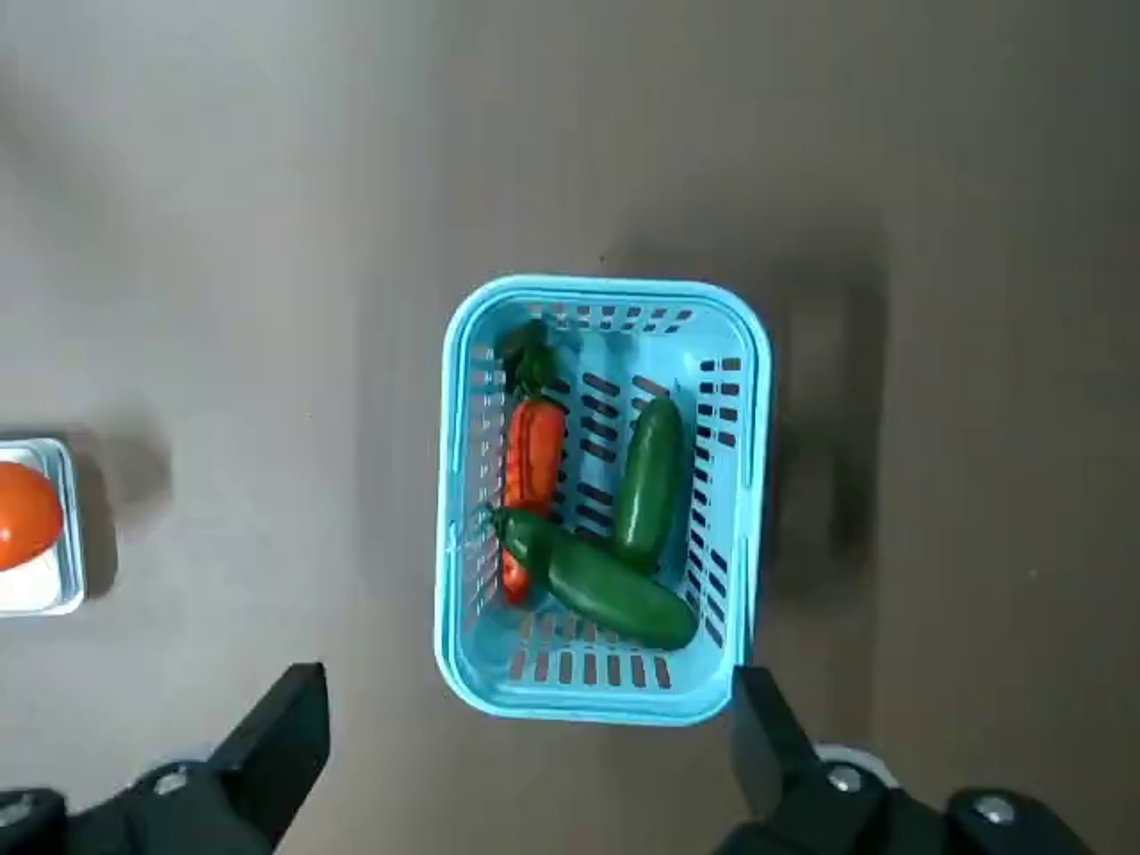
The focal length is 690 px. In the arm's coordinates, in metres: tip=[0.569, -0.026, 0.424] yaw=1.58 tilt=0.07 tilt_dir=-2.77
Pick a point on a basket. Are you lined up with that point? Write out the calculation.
Basket: at (635, 339)
Going straight down, the gripper lands at: (577, 470)
Error right in the picture ~ 0.049 m
Error up in the picture ~ 0.108 m
Picture right, in the arm's axes = (cos(yaw), sin(yaw)) = (cos(1.58), sin(1.58)) = (-0.009, 1.000)
Picture up, in the arm's axes = (-sin(yaw), cos(yaw)) = (-1.000, -0.009)
Move = error right * picture right + error up * picture up = 0.049 * (-0.009, 1.000) + 0.108 * (-1.000, -0.009) = (-0.108, 0.048) m
New position = tip + move = (0.569, -0.026) + (-0.108, 0.048) = (0.461, 0.022) m
Distance to move = sqrt((-0.108)**2 + 0.048**2) = 0.118 m
Lined up (within 0.02 m)? 0.118 >= 0.02, so no
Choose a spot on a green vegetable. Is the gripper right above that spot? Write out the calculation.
Green vegetable: at (583, 574)
Going straight down, the gripper lands at: (577, 470)
Error right in the picture ~ 0.005 m
Error up in the picture ~ -0.069 m
Picture right, in the arm's axes = (cos(yaw), sin(yaw)) = (cos(1.58), sin(1.58)) = (-0.009, 1.000)
Picture up, in the arm's axes = (-sin(yaw), cos(yaw)) = (-1.000, -0.009)
Move = error right * picture right + error up * picture up = 0.005 * (-0.009, 1.000) + (-0.069) * (-1.000, -0.009) = (0.069, 0.006) m
New position = tip + move = (0.569, -0.026) + (0.069, 0.006) = (0.638, -0.020) m
Distance to move = sqrt(0.069**2 + 0.006**2) = 0.069 m
Lined up (within 0.02 m)? 0.069 >= 0.02, so no
